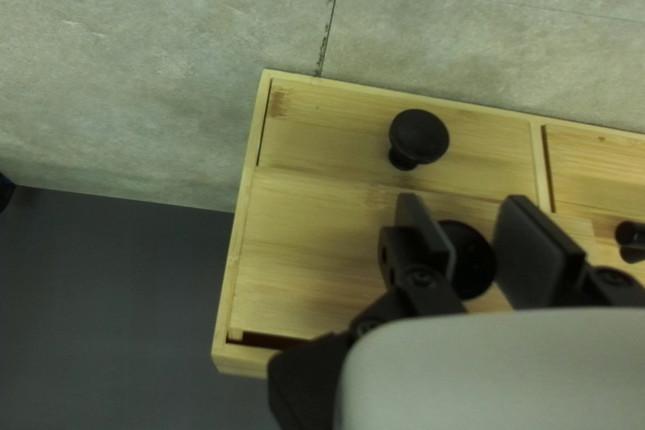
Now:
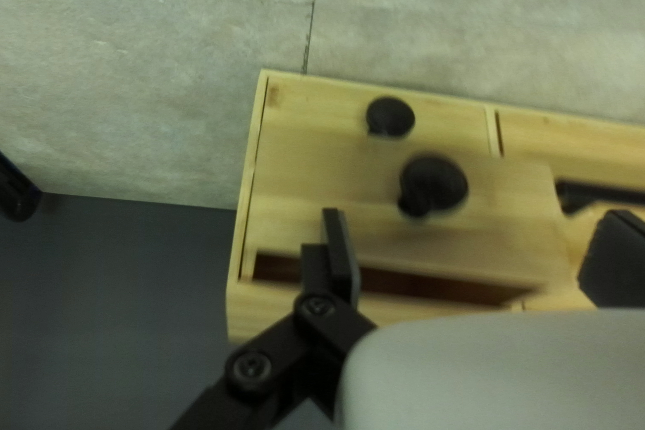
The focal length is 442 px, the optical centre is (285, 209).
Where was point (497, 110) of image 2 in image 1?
[545, 125]
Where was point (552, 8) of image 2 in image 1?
[643, 3]
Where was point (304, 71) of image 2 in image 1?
[318, 69]
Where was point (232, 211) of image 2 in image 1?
[227, 213]
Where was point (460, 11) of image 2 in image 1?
[525, 2]
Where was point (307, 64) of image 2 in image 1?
[324, 59]
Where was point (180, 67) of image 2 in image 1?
[168, 56]
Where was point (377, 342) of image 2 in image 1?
on the gripper
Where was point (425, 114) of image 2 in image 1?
[460, 128]
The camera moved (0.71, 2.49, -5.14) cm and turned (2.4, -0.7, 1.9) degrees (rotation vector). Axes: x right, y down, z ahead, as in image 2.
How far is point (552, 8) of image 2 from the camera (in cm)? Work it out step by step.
Same point in image 1: (643, 3)
Lens distortion: small
With the camera's turn undone = (643, 3) rotated by (-2.4, 0.7, -1.9) degrees = (638, 12)
Shift in x = 638 - 552 = 86 px
Pixels from centre = 638 - 285 = 353 px
Depth = (focal length * move right - pixels from centre * move ahead) / shift = (442 * 0.71 - 353 * (-5.14)) / 86 = (313.82 - (-1814.42)) / 86 = 2128.24 / 86 = 24.7 cm
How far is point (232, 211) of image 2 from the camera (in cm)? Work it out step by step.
Same point in image 1: (227, 213)
Lens distortion: small
With the camera's turn undone = (227, 213) rotated by (-2.4, 0.7, -1.9) degrees = (233, 233)
Shift in y = 233 - 211 = 22 px
Pixels from centre = 233 - 209 = 24 px
Depth = (focal length * move down - pixels from centre * move ahead) / shift = (442 * 2.49 - 24 * (-5.14)) / 22 = (1100.58 - (-123.36)) / 22 = 1223.94 / 22 = 55.6 cm
